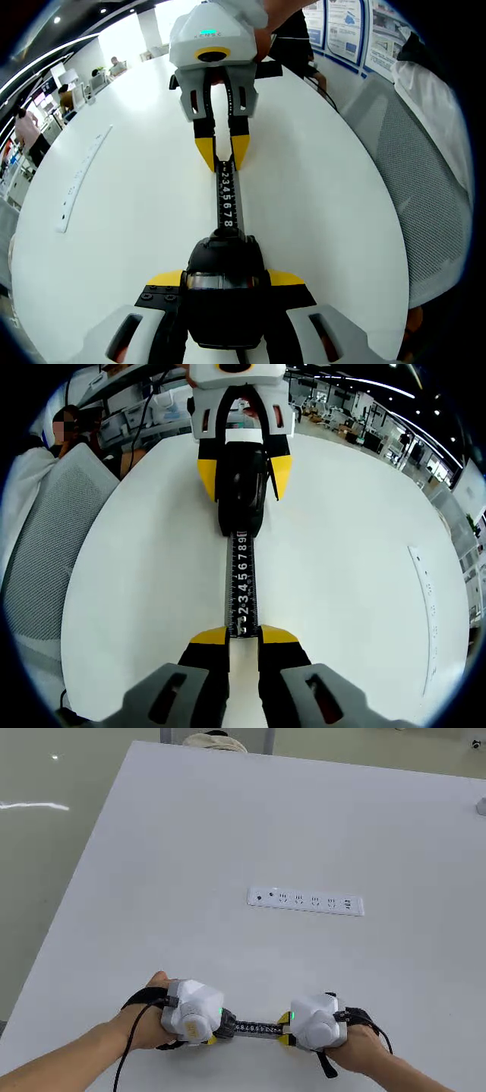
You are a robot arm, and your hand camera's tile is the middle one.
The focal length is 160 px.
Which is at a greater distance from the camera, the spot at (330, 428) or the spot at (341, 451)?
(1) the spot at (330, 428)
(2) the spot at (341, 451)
1
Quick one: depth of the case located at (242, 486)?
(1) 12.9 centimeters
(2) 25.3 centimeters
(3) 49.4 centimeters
1
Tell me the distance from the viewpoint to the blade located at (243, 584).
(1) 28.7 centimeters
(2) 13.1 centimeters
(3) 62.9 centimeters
2
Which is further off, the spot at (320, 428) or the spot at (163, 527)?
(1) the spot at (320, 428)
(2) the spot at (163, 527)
1
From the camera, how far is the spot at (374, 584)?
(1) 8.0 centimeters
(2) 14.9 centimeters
2
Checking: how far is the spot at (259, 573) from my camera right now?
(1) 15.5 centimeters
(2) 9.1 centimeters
1
